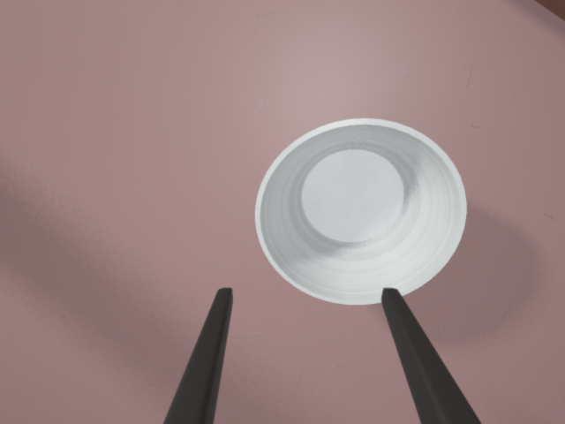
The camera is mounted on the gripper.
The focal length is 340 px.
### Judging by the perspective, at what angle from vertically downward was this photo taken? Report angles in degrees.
26

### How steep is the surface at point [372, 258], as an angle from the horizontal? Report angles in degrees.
58

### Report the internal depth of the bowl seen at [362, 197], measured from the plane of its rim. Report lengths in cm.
3.3

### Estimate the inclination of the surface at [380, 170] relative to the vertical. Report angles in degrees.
90

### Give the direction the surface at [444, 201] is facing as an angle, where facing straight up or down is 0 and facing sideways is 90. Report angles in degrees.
59

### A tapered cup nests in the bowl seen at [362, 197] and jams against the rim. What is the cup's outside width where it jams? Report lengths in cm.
10.0

